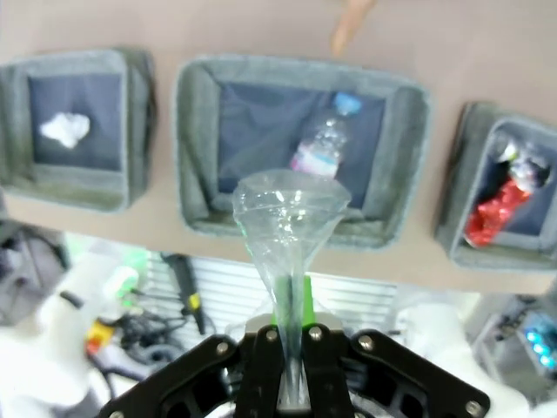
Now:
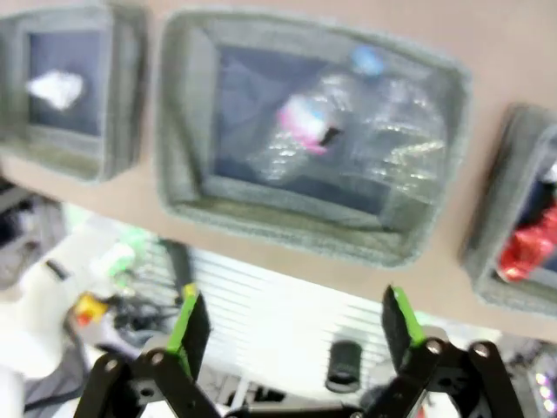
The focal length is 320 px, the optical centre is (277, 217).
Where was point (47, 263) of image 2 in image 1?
[61, 294]
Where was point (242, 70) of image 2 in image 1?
[240, 102]
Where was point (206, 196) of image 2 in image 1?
[216, 212]
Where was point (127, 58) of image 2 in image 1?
[138, 98]
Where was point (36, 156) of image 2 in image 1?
[48, 193]
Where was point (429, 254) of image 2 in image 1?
[407, 234]
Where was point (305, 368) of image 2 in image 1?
hidden
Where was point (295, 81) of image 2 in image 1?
[285, 108]
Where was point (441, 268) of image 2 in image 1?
[419, 245]
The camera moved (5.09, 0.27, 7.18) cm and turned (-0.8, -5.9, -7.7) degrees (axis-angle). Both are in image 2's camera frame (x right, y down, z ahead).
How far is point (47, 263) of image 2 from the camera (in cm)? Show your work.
Same point in image 1: (61, 294)
Lens distortion: too large to triangulate
Estimated depth ~ 49.7 cm
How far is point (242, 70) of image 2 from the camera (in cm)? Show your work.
Same point in image 1: (240, 102)
Lens distortion: too large to triangulate
Estimated depth ~ 32.0 cm
